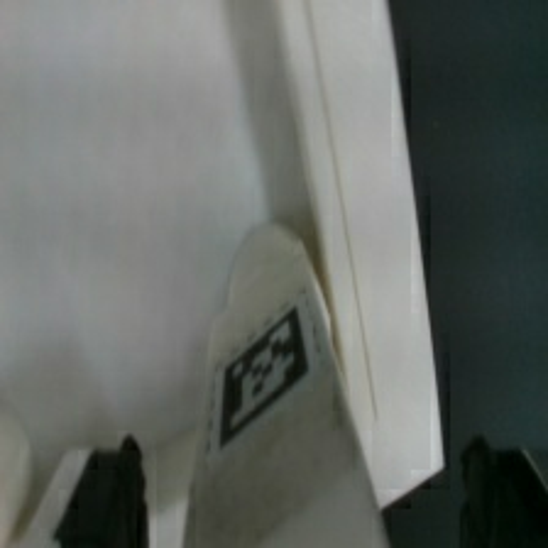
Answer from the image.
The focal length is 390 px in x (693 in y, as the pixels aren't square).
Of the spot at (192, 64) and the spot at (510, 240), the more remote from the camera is the spot at (510, 240).
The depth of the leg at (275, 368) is 3.4 inches.
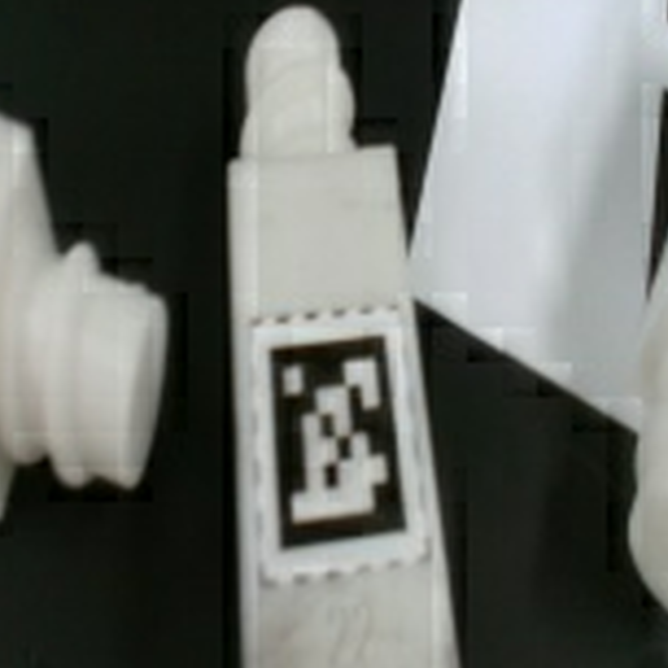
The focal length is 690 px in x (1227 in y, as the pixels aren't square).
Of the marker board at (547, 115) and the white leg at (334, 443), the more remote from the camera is the marker board.
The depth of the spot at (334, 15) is 7.0 inches.
